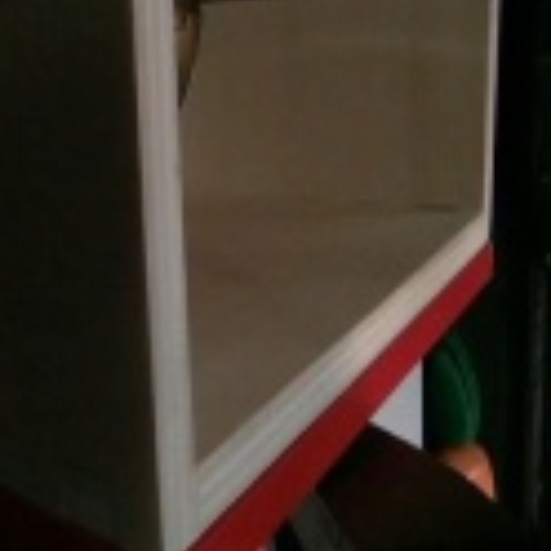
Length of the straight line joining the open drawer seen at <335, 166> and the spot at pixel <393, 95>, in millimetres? 16 mm
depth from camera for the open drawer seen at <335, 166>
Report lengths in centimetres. 14.4 cm
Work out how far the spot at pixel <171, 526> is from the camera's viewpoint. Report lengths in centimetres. 6.4 cm
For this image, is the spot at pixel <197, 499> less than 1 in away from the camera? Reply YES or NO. NO
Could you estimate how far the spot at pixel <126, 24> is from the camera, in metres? 0.055 m
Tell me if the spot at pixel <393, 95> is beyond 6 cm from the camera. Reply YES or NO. YES
